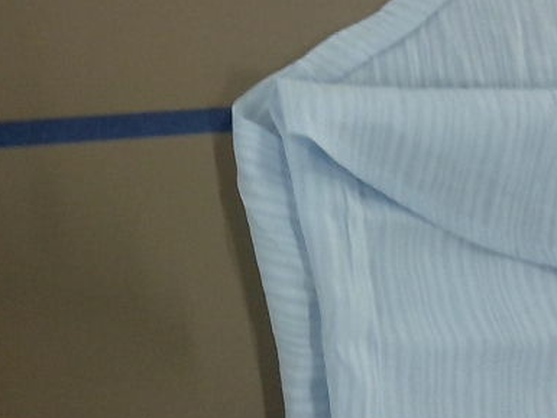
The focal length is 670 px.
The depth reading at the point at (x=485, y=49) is 273 mm.
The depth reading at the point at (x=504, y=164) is 257 mm.
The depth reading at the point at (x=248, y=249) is 249 mm.
